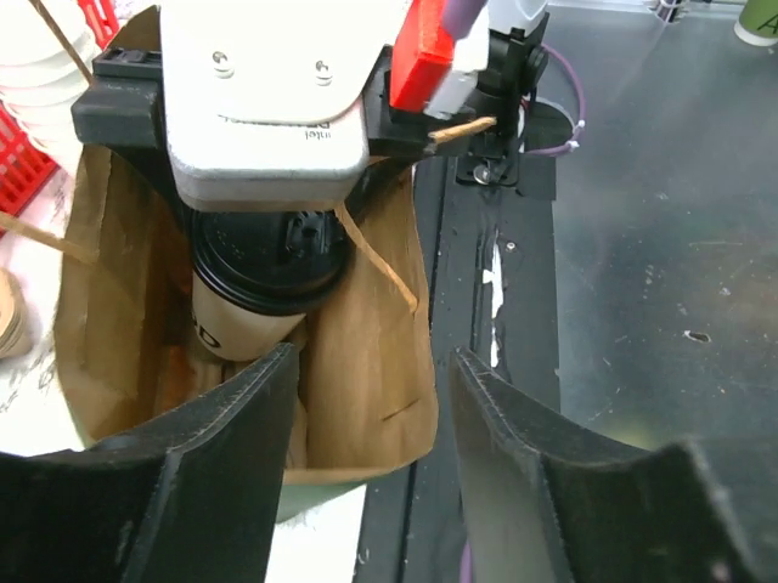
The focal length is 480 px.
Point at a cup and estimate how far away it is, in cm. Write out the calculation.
Position in the image: (265, 267)
Edge pixels: (194, 287), (336, 285)
Apparent span = sqrt((336 - 194)^2 + (287 - 285)^2) = 142 px
Actual span ≈ 7.4 cm
Depth = focal length * actual span / apparent span = 480 * 7.4 / 142 = 25.0 cm
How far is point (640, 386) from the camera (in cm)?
43.4
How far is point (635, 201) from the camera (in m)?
0.533
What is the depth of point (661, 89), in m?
0.619
